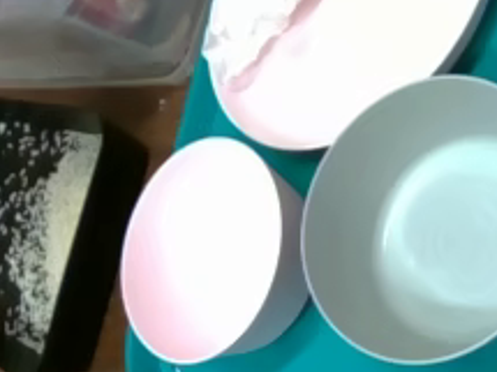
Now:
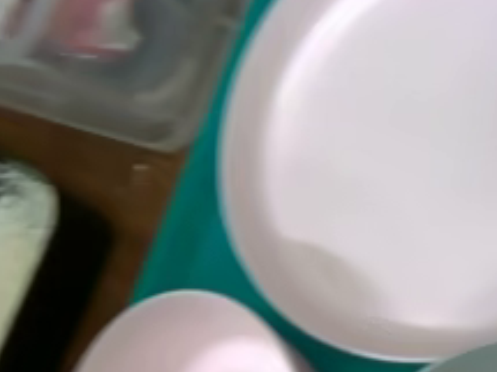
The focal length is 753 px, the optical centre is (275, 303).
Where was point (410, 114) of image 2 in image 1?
[336, 5]
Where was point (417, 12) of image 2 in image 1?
out of view
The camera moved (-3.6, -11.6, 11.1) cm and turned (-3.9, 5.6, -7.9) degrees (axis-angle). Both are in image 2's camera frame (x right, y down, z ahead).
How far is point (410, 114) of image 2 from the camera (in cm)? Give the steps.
In image 1: (336, 5)
Lens distortion: small
With the camera's turn undone = (336, 5) rotated by (3.9, -5.6, 7.9) degrees = (308, -47)
Parallax in y = -47 - 114 = -161 px
Pixels from centre = -47 - 303 = -350 px
Depth = (focal length × move down - pixels from centre × move ahead) / parallax = (753 × (-11.6) - (-350) × 11.1) / (-161) = (-8734.8 - (-3885)) / (-161) = -4849.8 / (-161) = 30.1 cm
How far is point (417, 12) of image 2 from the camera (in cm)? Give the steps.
In image 1: out of view, so can't triangulate
Estimated depth ≈ 30.2 cm
